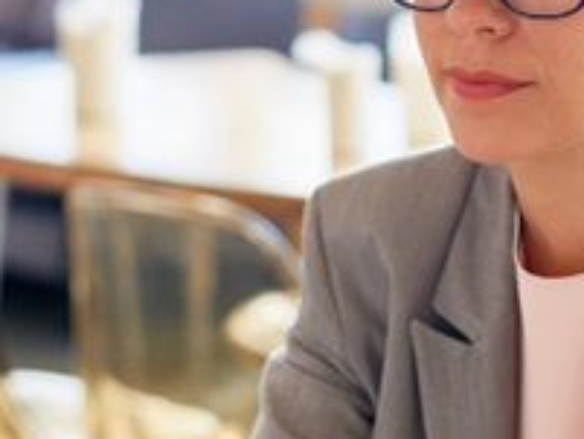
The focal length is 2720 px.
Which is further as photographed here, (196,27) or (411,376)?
(196,27)

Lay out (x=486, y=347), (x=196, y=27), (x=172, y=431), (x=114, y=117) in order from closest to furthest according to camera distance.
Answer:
1. (x=486, y=347)
2. (x=172, y=431)
3. (x=114, y=117)
4. (x=196, y=27)

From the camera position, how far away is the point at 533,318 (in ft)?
5.96

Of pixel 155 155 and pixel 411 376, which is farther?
pixel 155 155

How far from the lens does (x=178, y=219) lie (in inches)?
119

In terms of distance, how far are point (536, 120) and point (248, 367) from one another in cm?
140

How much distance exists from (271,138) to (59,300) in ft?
7.96

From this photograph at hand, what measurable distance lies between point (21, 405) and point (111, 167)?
332 millimetres

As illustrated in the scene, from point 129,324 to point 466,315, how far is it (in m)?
1.39

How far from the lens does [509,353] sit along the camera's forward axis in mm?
1806

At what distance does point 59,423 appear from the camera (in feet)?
11.4

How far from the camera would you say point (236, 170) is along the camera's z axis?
3.40 metres

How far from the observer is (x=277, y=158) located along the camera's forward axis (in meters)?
3.46

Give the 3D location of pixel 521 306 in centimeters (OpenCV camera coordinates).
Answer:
(15, 6, 183)

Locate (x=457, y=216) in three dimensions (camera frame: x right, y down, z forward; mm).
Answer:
(113, -2, 1859)

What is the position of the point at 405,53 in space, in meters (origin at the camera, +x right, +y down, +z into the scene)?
(0.14, -0.21, 3.46)

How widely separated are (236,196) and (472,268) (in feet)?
4.97

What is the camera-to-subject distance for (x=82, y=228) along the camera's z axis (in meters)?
3.14

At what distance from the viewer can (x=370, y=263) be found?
1857 millimetres

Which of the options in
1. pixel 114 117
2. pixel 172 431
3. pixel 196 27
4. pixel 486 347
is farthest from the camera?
pixel 196 27

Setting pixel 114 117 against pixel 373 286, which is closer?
pixel 373 286

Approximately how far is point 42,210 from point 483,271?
4.03m

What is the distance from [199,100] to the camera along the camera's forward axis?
12.8 feet
